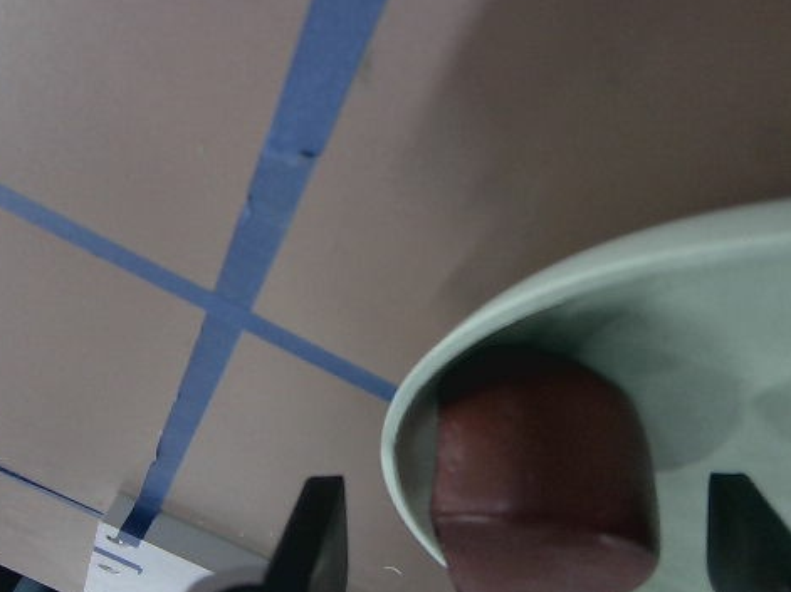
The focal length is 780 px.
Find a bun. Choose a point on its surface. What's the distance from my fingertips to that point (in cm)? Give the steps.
Where the fingertips would meet: at (523, 509), depth ~ 16.0 cm
Bun: at (543, 480), depth ~ 12.9 cm
Forward = object depth - fingertip depth = 12.9 - 16.0 = -3.1 cm
Right of the fingertips ~ 0.1 cm
Down from the fingertips ~ -1.6 cm
Total distance = sqrt(forward**2 + right**2 + down**2) = sqrt((-3.1)**2 + 0.1**2 + (-1.6)**2) = 3.5 cm
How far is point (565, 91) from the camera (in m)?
0.113
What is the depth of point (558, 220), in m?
0.132
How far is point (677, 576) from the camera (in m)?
0.209
